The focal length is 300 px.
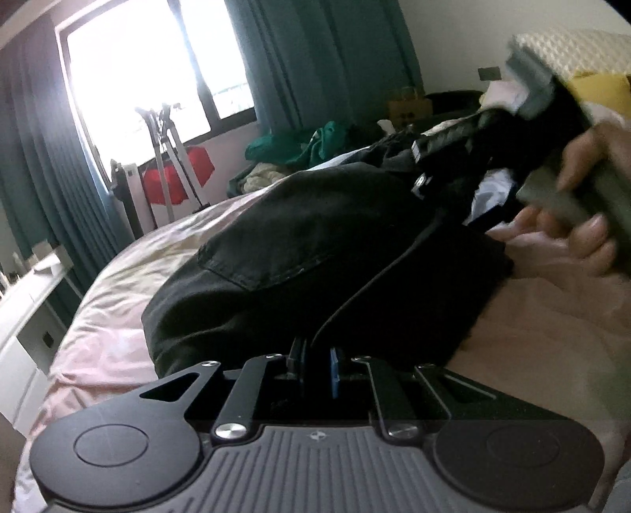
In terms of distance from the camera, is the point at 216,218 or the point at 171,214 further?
the point at 171,214

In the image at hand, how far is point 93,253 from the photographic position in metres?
1.472

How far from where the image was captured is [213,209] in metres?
0.675

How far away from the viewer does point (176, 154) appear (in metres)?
1.196

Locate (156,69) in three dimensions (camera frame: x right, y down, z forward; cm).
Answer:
(-107.9, -136.7, 137.0)

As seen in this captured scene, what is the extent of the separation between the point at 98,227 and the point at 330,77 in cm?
174.7

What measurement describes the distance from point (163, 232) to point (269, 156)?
3.491 feet

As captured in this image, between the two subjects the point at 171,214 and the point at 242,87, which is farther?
the point at 242,87

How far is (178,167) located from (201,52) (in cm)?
101.0

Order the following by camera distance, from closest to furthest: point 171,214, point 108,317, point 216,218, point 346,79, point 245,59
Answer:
1. point 108,317
2. point 216,218
3. point 171,214
4. point 245,59
5. point 346,79

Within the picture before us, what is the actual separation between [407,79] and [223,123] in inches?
53.97

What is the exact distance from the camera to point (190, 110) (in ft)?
5.226

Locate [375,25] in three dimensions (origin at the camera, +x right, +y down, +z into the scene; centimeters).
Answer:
(40.4, -178.2, 150.5)

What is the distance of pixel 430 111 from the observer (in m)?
1.579

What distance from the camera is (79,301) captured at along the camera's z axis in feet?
4.693

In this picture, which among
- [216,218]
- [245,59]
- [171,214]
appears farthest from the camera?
[245,59]

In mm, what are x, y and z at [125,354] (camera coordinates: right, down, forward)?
(-239, 98, 297)

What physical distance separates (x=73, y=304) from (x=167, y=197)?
1.144 metres

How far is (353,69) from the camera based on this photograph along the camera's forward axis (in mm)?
1609

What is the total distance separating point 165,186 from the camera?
1.111 meters

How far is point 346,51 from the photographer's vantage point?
1540mm

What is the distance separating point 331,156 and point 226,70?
3.364ft

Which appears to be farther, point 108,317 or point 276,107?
point 276,107
